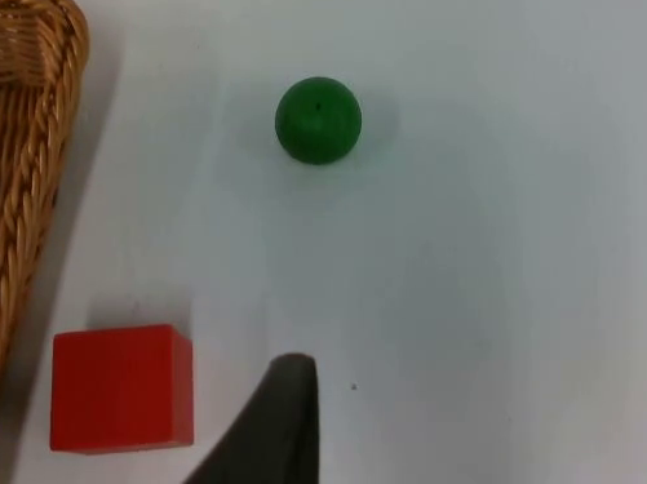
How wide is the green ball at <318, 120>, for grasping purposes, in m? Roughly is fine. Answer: 0.04 m
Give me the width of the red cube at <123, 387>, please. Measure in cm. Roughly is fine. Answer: 6 cm
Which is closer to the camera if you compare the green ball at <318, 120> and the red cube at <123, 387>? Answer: the red cube
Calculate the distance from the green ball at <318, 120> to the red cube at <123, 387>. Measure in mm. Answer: 152 mm
